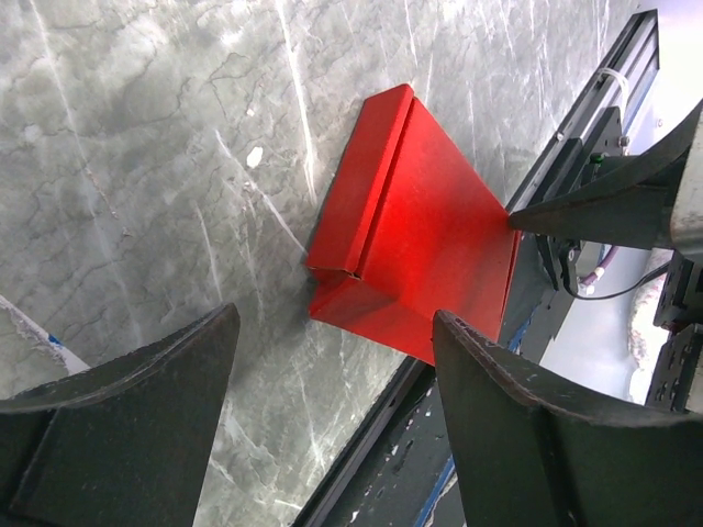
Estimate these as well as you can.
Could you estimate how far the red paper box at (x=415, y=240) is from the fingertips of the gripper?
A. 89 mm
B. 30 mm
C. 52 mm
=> C.
